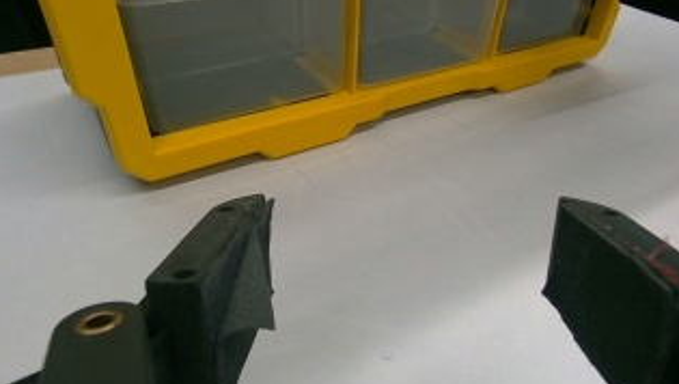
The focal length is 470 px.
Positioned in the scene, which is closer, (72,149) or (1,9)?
(72,149)

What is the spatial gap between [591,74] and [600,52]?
0.059 m

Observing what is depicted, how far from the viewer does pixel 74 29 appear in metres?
0.190

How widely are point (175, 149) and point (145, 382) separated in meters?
0.195

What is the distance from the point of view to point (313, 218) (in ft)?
0.762

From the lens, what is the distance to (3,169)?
25.6 cm

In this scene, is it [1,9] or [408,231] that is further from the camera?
[1,9]

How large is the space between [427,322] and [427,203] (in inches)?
3.04

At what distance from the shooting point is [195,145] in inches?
9.51

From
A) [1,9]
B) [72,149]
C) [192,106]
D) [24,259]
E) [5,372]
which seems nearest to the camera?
[5,372]

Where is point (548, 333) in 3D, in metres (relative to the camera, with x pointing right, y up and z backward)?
(0.084, -0.057, -0.180)

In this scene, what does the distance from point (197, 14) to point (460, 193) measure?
0.159 m

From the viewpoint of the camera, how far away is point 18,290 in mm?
192

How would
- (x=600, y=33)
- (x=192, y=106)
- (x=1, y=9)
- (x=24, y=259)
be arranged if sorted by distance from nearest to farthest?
1. (x=24, y=259)
2. (x=192, y=106)
3. (x=600, y=33)
4. (x=1, y=9)

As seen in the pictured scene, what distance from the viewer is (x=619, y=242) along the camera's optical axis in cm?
7.9

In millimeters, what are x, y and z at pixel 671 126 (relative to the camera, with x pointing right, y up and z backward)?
(241, 48, -326)

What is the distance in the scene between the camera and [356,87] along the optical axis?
0.289m

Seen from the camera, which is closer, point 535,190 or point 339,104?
point 535,190

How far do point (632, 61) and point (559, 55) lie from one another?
0.111 m

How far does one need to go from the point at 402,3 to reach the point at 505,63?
10.7 cm

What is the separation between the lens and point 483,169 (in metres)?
0.273

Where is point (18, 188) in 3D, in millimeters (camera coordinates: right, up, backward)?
(-162, 1, -243)

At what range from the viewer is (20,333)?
17.6 centimetres
